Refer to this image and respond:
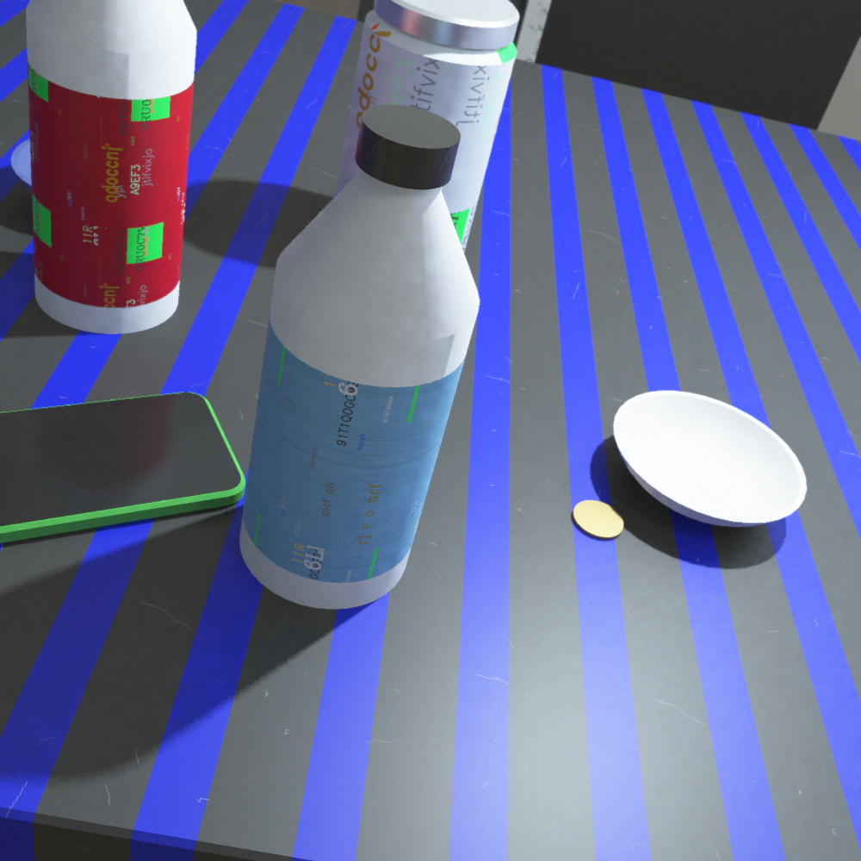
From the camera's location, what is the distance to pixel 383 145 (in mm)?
294

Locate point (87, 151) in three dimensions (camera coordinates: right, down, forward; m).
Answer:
(-0.145, -0.118, 0.432)

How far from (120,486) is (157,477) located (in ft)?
0.051

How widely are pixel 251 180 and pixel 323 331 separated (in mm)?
364

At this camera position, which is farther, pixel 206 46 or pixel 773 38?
pixel 773 38

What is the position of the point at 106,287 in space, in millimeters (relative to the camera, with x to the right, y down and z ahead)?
(-150, -67, 474)

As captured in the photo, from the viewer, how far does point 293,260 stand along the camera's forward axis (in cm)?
32.2

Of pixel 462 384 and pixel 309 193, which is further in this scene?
pixel 309 193

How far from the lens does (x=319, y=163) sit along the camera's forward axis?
2.246ft

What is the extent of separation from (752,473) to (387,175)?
28.3 cm

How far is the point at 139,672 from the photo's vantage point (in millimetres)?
348

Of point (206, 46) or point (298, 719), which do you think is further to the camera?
point (206, 46)

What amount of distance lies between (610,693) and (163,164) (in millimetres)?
292

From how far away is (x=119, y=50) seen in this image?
0.407 meters

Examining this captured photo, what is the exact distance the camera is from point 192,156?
2.142 ft

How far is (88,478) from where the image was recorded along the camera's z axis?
402mm

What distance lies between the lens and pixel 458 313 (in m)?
0.323
